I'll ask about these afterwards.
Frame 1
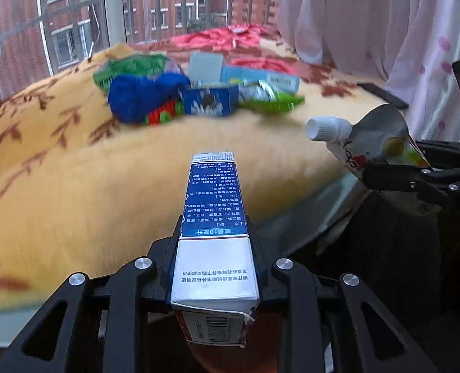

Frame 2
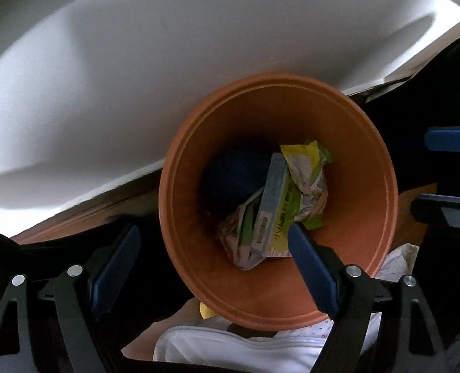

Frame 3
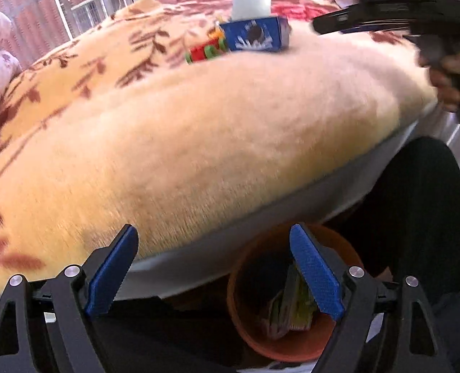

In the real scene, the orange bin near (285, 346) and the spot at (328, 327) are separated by 8.8 centimetres, point to point.
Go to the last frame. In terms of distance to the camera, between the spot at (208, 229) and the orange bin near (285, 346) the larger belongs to the orange bin near (285, 346).
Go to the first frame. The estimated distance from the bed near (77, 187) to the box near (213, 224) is 18.6 centimetres.
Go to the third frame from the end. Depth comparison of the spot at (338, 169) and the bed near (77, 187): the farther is the spot at (338, 169).
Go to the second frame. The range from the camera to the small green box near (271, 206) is 27.2 centimetres.
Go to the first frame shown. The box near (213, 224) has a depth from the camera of 9.6 centimetres.
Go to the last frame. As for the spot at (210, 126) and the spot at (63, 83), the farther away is the spot at (63, 83).
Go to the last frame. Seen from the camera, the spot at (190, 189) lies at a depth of 14.8 centimetres.
